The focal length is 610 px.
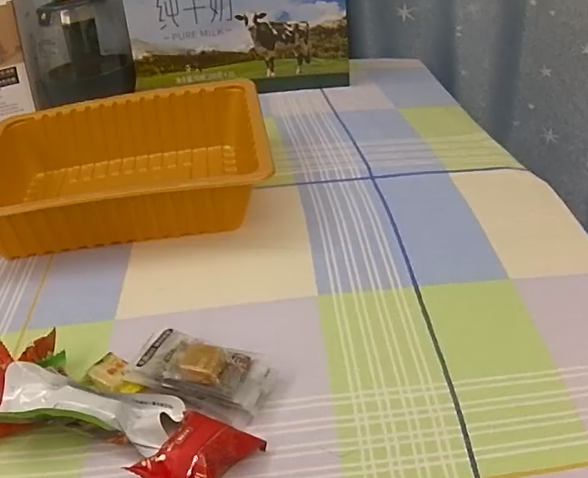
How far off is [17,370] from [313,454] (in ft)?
0.610

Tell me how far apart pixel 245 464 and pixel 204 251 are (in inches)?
8.54

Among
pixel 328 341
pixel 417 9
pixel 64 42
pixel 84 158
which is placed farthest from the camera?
pixel 417 9

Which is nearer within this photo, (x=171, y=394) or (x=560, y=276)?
(x=171, y=394)

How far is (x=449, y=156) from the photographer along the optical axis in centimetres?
63.4

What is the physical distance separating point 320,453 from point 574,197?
0.871 m

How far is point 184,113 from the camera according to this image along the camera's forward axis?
0.637 metres

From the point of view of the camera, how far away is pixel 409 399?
361mm

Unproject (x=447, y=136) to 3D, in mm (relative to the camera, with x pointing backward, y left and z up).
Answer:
(-675, -169, 118)

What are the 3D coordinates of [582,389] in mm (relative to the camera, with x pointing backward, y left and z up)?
(-361, -186, -85)

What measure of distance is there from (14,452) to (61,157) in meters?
0.383

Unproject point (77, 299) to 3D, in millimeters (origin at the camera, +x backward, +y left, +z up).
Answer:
(-458, 165, -43)

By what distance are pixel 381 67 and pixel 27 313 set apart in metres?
0.638

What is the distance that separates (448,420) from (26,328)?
305 mm

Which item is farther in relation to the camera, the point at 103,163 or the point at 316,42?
the point at 316,42

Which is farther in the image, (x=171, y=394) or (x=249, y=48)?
(x=249, y=48)

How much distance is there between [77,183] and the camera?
61.7 centimetres

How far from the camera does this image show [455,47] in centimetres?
95.5

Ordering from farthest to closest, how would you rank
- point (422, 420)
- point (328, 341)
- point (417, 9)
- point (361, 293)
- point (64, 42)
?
point (417, 9), point (64, 42), point (361, 293), point (328, 341), point (422, 420)

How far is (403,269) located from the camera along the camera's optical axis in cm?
47.3

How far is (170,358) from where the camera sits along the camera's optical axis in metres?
0.364

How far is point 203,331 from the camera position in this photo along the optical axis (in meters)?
0.419

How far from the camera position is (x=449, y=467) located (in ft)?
1.038
